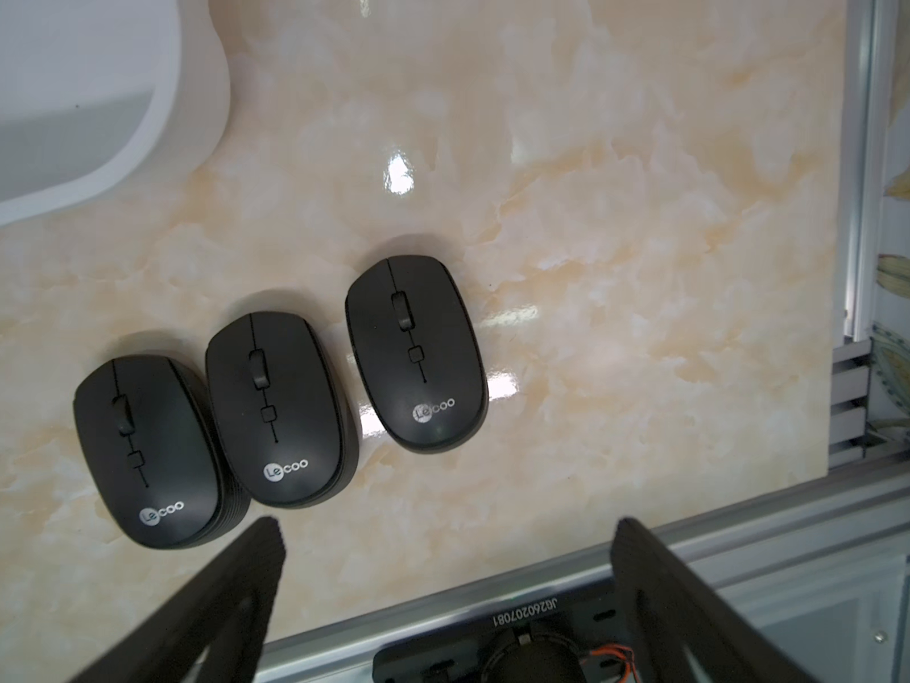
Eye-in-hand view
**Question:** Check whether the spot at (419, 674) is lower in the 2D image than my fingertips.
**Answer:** Yes.

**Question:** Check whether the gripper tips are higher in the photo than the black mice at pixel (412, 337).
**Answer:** No.

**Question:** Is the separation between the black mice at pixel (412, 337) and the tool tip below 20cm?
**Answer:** Yes.

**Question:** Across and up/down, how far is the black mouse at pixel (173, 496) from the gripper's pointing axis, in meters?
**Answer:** left by 0.128 / down by 0.056

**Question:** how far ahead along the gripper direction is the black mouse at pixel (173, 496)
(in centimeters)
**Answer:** 6.2

